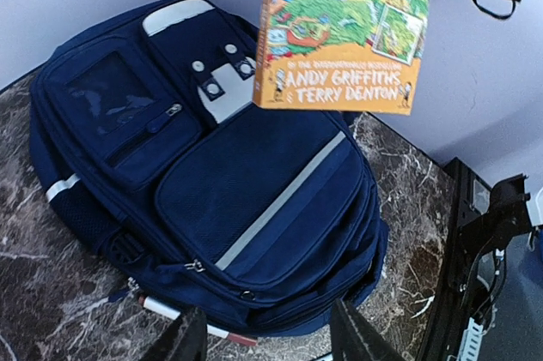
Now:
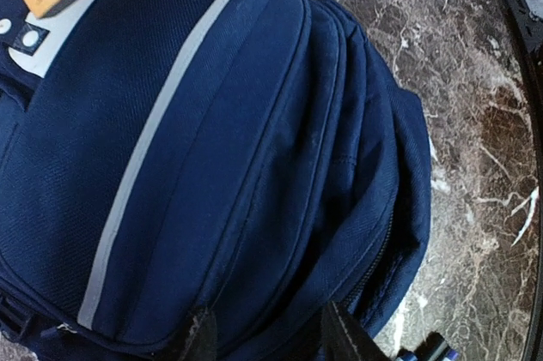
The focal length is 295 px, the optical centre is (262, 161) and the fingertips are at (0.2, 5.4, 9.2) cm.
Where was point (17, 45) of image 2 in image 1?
[204, 86]
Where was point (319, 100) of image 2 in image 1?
[355, 212]
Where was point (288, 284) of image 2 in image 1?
[322, 278]
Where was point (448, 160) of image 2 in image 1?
[390, 264]
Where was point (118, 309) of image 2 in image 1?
[244, 267]
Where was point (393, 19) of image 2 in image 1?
[389, 183]
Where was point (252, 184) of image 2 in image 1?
[324, 237]
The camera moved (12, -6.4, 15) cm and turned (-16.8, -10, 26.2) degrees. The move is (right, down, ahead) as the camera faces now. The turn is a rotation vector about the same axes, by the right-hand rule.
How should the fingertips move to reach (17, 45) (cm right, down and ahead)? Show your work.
Match in image 1: (204, 86)
Lens distortion: too large to triangulate
Estimated depth ≈ 15.9 cm
Right of the camera ≈ -18.8 cm
Down from the camera ≈ -9.0 cm
Offset = (right, down, depth) − fingertips = (-18.8, -9.0, 15.9) − (0.2, 5.4, 9.2) = (-19.0, -14.4, 6.7) cm
Between the fingers? no
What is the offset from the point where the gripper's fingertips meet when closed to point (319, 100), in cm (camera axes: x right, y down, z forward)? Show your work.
Match in image 1: (355, 212)
Lens distortion: too large to triangulate
Estimated depth ≈ 12.8 cm
Right of the camera = (x − centre x) × depth / focal length = (319 − 262) × 12.8 / 295 = 2.5 cm
Down from the camera = (y − centre y) × depth / focal length = (100 − 161) × 12.8 / 295 = -2.6 cm
Offset = (right, down, depth) − fingertips = (2.5, -2.6, 12.8) − (0.2, 5.4, 9.2) = (2.3, -8.0, 3.6) cm
Between the fingers? no
